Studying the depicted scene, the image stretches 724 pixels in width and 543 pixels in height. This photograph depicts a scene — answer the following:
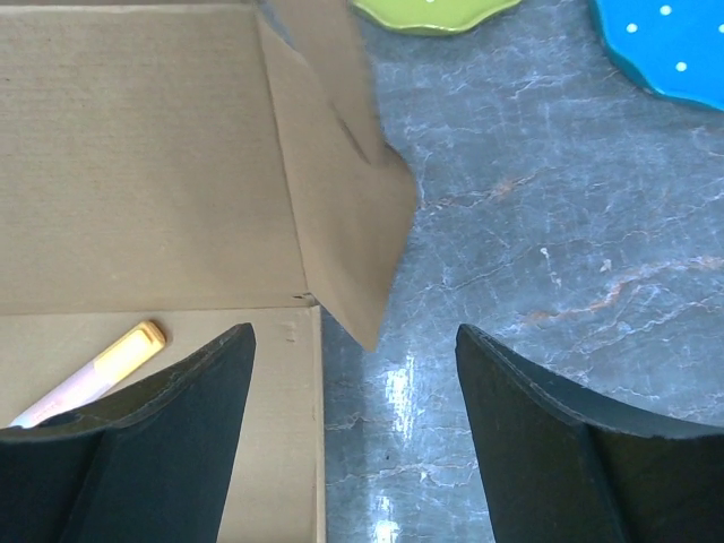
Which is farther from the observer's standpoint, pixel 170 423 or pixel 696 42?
pixel 696 42

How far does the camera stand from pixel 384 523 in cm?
31.4

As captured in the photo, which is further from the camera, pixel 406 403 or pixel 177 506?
pixel 406 403

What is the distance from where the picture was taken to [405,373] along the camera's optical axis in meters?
0.322

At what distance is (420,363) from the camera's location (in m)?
0.322

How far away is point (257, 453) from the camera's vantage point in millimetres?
313

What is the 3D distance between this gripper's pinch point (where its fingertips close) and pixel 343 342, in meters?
0.177

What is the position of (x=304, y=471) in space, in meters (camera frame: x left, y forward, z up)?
(0.039, 0.313, -0.141)

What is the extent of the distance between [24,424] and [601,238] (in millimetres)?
433

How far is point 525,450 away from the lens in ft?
0.291

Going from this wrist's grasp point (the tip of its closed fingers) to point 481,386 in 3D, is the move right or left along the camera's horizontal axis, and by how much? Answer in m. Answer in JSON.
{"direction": "right", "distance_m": 0.035}

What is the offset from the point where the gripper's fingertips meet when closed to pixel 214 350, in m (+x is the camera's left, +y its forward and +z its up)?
(0.037, -0.032, 0.000)

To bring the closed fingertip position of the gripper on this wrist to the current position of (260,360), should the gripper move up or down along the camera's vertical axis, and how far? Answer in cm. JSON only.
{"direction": "down", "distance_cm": 4.2}

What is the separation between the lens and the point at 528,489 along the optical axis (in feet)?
0.286

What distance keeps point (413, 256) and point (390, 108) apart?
0.114 meters

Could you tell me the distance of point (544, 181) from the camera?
0.332 meters

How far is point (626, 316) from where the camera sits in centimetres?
32.5

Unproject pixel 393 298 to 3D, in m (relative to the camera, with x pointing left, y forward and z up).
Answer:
(-0.024, 0.325, -0.019)

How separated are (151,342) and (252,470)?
0.115 meters

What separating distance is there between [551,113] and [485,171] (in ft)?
0.225

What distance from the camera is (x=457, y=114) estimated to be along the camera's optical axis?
33.5cm

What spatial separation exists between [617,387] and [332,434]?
211 millimetres

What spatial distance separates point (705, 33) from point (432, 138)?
0.219m

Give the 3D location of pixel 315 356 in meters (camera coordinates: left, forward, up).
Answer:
(0.030, 0.300, -0.057)

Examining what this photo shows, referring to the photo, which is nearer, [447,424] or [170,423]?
[170,423]
